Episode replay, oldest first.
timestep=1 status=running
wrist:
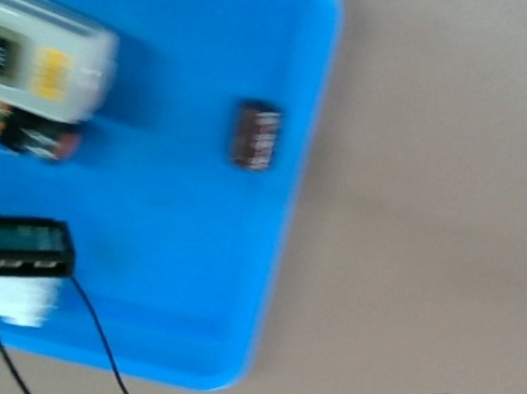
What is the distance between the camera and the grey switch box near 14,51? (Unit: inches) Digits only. 13.6
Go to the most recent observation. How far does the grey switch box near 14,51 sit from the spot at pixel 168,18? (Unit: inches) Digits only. 3.8
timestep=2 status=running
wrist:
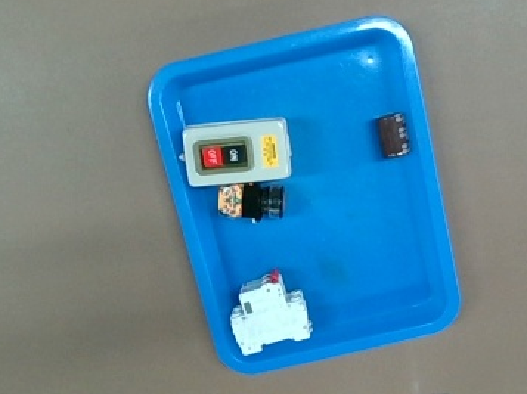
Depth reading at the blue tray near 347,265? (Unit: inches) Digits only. 24.3
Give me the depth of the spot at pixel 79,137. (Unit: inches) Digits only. 24.0
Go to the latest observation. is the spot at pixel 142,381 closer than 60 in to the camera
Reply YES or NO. YES.
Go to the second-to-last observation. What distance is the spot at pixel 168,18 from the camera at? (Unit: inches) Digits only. 15.0
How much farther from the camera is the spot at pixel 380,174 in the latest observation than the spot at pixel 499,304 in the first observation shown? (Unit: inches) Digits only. 6.4
